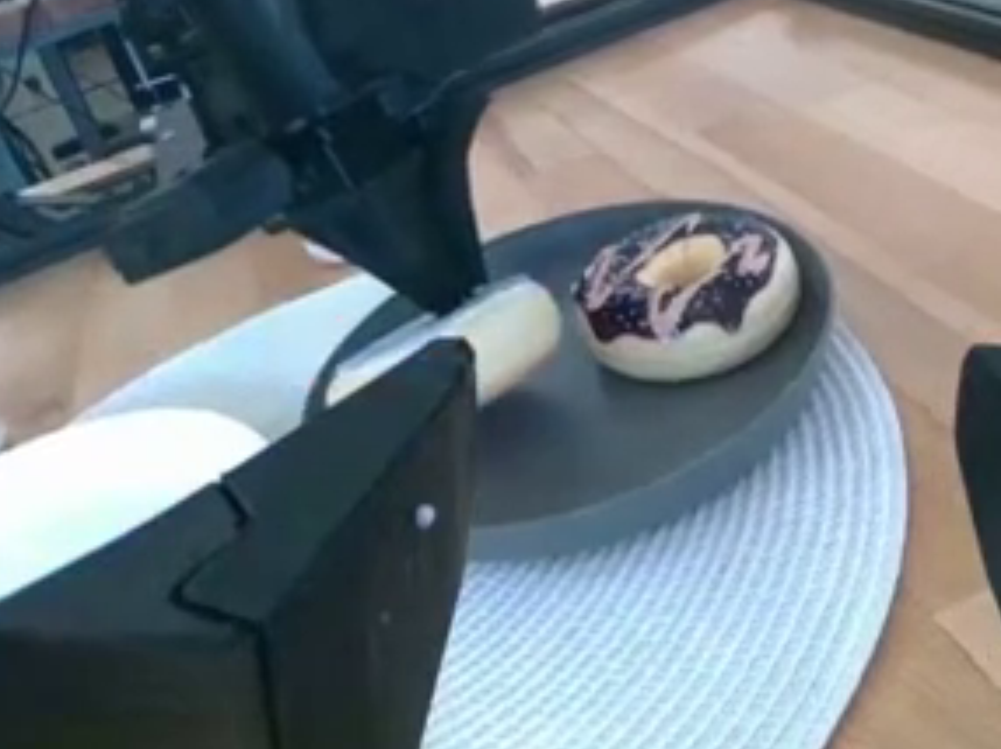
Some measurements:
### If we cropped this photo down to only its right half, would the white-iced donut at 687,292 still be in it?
yes

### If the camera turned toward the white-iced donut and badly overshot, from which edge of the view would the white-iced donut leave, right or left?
left

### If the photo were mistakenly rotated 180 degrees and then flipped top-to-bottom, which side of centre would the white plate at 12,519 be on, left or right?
right

